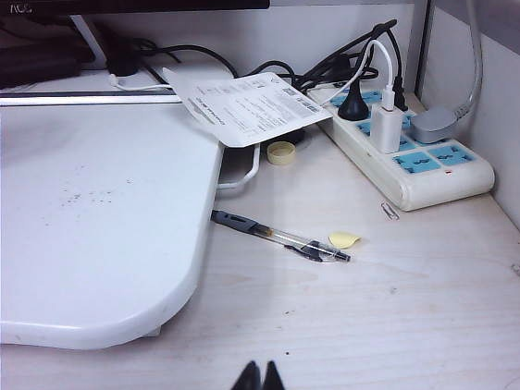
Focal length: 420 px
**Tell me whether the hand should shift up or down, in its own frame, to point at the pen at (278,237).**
down

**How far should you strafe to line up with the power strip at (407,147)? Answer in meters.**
right 0.111 metres

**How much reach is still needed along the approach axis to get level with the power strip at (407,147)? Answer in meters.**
0.341 metres

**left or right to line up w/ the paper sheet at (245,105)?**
left

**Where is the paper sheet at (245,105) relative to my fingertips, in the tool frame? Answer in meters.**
left 0.057 metres, down 0.059 metres, forward 0.365 metres

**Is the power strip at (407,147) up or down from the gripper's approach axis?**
down

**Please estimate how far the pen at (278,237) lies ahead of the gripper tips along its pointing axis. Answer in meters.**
0.232 metres

